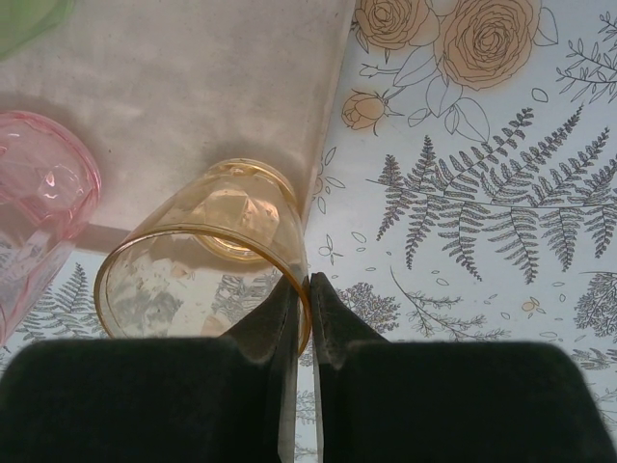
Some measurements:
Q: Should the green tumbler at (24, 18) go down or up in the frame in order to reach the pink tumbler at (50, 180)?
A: down
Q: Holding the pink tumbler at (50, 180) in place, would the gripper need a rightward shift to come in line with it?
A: no
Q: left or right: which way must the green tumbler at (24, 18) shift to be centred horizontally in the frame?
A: right
